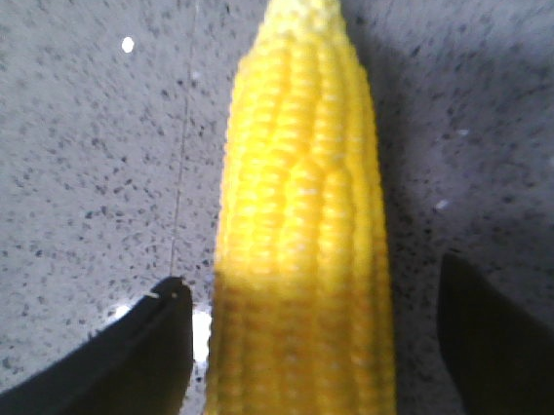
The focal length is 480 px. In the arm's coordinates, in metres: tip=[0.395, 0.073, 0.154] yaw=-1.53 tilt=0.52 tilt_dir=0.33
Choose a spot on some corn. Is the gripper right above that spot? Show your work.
Corn: at (302, 347)
Going straight down, the gripper lands at: (321, 309)
Gap right in the image ≈ -0.003 m
Gap up in the image ≈ -0.007 m
Image right, in the arm's axes = (cos(yaw), sin(yaw)) = (cos(-1.53), sin(-1.53)) = (0.041, -0.999)
Image up, in the arm's axes = (-sin(yaw), cos(yaw)) = (0.999, 0.041)
Move = gap right × image right + gap up × image up = -0.003 × (0.041, -0.999) + (-0.007) × (0.999, 0.041) = (-0.007, 0.003) m
New position = tip + move = (0.395, 0.073) + (-0.007, 0.003) = (0.388, 0.076) m
Length of the move = √((-0.007)² + 0.003²) = 0.008 m
Lined up (within 0.02 m)? 0.008 < 0.02, so yes
